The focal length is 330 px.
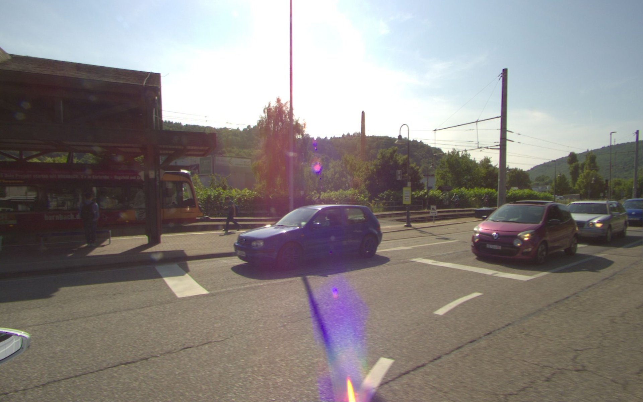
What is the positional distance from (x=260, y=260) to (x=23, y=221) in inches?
623

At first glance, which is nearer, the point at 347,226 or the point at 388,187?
the point at 347,226

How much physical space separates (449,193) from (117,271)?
41509 millimetres

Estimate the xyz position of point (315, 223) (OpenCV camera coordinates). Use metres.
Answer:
(-0.14, 0.38, 7.94)

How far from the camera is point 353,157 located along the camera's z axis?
5609 centimetres

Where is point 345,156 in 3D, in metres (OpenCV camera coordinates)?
(3.97, -8.15, 55.54)

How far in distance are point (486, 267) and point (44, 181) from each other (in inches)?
779

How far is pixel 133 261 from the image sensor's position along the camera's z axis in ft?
26.5

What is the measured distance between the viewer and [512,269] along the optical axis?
294 inches

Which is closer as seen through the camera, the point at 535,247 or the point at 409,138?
the point at 535,247

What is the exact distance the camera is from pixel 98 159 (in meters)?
25.4

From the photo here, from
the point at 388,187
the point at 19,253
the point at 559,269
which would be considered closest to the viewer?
the point at 559,269

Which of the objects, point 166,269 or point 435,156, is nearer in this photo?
point 166,269

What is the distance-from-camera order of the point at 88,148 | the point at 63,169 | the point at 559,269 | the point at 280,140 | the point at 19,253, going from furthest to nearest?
the point at 280,140 > the point at 63,169 > the point at 88,148 > the point at 19,253 > the point at 559,269

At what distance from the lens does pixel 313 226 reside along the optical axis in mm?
7770

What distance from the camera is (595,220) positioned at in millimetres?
11582

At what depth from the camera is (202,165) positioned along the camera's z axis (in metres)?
60.8

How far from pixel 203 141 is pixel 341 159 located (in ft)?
151

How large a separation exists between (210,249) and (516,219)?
348 inches

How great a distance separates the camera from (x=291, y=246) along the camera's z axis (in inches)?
290

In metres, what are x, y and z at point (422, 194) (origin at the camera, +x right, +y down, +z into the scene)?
(11.66, -1.39, 38.14)

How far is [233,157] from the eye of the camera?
62.3 m

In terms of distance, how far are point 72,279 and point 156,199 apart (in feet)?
16.0
